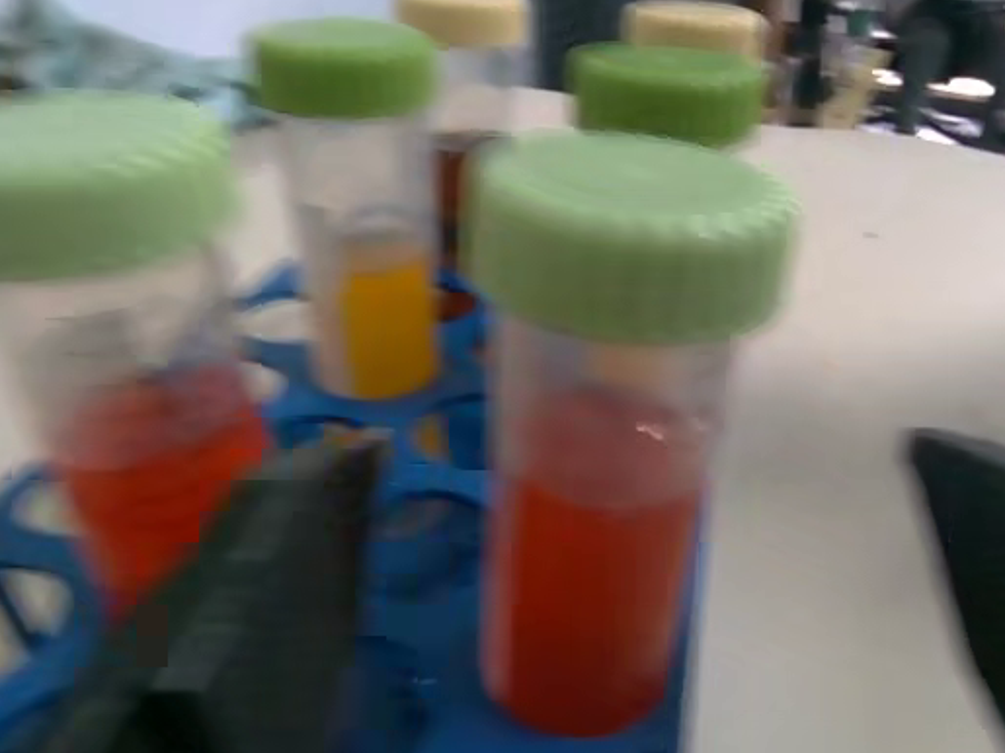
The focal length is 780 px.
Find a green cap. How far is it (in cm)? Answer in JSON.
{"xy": [615, 238], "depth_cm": 6.7}
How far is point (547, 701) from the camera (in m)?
0.106
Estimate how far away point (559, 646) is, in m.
0.102
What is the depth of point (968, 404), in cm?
26.5
